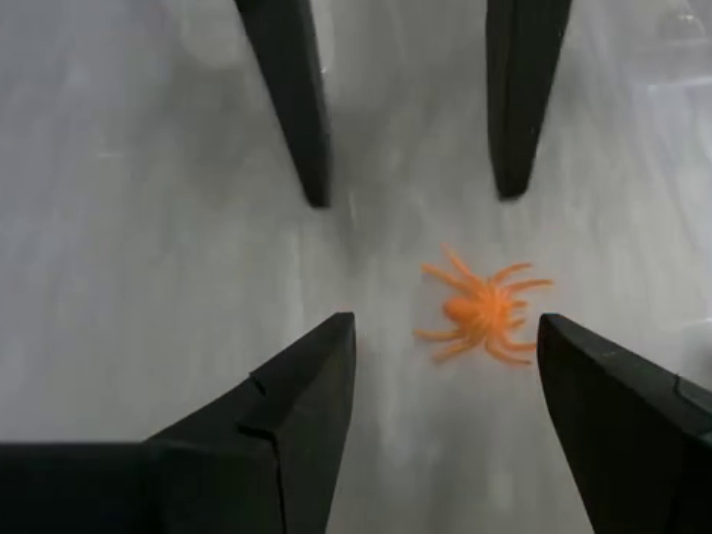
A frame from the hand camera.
1. Could you work out how far sideways the hand has to go to line up with the orange spider at <482, 310> (centimeters)?
right: 0.6 centimeters
